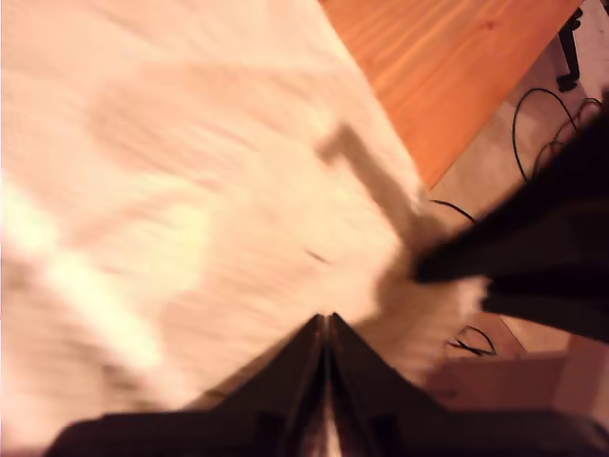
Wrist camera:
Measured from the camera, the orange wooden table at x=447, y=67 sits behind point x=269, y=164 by 0.064 meters.
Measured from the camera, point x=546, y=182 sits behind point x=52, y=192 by 0.035 meters.
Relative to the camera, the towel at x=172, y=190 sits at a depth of 0.123 meters.
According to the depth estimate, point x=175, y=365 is 0.112 meters from the camera.
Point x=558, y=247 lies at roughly 0.121 meters from the camera.
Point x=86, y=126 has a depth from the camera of 0.113 meters.
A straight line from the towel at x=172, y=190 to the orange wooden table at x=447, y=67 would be 0.148 meters long.
